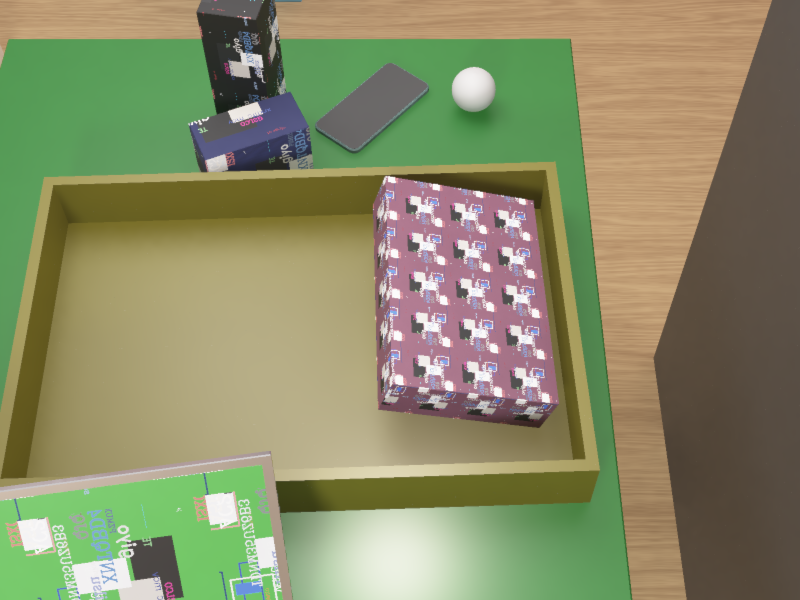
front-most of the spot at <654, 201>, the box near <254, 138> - The box near <254, 138>
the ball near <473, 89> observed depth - 1.46 metres
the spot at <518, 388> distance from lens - 1.19 metres
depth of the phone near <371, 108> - 1.49 metres
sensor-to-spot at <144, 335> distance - 1.30 metres
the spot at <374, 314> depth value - 1.32 metres
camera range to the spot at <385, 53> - 1.56 metres
